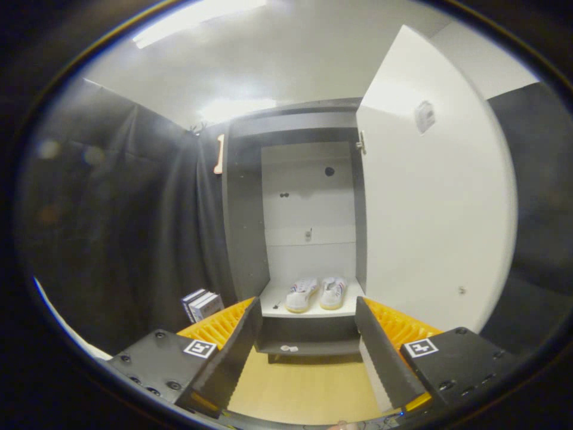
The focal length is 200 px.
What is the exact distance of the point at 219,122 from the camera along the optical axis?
106.5cm

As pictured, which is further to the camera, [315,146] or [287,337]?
[315,146]

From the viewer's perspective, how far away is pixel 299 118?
0.476 m

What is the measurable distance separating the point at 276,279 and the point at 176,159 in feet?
2.968

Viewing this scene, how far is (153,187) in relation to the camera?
809mm

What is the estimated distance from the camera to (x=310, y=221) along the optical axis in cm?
73.0

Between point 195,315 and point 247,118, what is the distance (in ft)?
2.625

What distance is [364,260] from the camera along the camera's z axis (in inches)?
21.57

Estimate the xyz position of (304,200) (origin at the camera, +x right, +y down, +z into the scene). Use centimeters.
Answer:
(6.6, -6.4, 73.7)

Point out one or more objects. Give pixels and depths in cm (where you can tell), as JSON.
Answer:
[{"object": "light wooden floor", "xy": [305, 382]}, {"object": "tall dark grey shoe cabinet", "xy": [242, 239], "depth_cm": 54.2}, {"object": "white cabinet door", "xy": [435, 209]}, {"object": "black cloth wall", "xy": [125, 227]}]

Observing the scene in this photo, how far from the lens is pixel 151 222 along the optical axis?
79.0 cm

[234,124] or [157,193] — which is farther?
[157,193]

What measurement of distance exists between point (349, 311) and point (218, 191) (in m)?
0.907

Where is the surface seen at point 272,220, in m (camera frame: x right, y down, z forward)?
(-0.055, 0.022, 0.756)

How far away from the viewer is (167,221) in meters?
0.868

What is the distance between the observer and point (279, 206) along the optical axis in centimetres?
75.3

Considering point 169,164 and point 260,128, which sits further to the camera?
point 169,164

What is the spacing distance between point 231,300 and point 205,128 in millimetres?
1203
